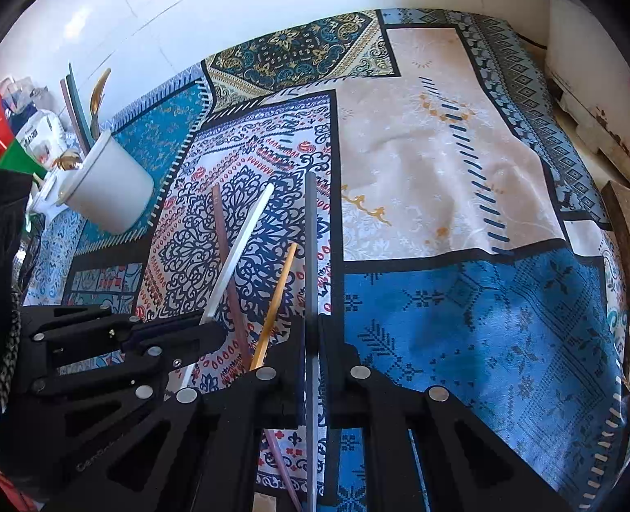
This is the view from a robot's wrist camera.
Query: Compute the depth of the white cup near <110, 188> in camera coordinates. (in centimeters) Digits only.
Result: 17.8
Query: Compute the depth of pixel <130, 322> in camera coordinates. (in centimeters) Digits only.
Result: 10.7
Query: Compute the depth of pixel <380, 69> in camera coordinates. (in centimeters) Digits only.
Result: 22.1
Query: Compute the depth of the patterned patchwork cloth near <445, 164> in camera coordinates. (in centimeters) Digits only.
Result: 14.9
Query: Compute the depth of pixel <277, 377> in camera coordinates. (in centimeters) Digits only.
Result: 7.5
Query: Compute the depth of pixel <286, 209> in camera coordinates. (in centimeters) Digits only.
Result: 16.4
